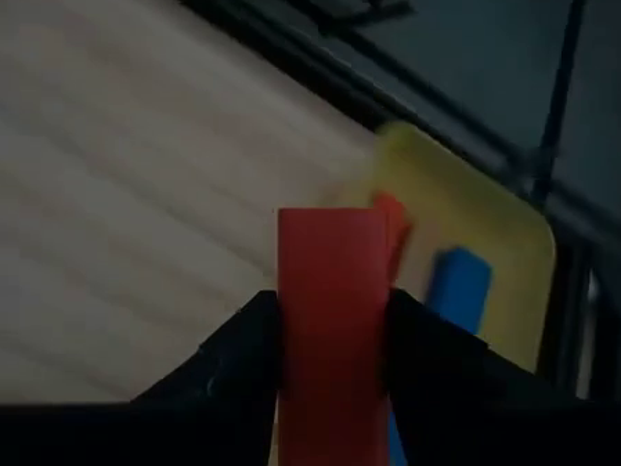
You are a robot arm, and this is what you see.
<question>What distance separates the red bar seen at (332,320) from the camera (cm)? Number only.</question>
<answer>9.4</answer>
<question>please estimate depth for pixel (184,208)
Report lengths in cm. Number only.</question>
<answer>25.5</answer>
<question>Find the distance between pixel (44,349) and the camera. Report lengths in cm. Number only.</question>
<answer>20.6</answer>
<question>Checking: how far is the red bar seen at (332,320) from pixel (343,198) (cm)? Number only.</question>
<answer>21.4</answer>
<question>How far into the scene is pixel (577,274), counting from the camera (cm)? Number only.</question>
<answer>35.0</answer>
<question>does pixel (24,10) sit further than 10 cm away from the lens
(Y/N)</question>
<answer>Y</answer>
